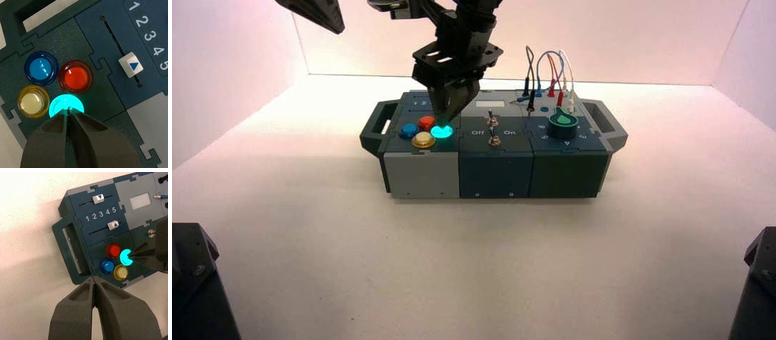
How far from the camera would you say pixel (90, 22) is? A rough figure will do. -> 150 millimeters
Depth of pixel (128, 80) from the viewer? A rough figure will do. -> 158 millimeters
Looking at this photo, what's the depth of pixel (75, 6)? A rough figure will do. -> 148 millimeters
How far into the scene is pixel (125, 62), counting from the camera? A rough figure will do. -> 144 millimeters
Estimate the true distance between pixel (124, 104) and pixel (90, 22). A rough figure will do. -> 83 millimeters
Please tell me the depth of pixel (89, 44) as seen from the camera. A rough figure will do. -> 152 millimeters
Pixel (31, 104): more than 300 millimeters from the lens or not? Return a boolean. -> false
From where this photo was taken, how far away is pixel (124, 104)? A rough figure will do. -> 160 millimeters
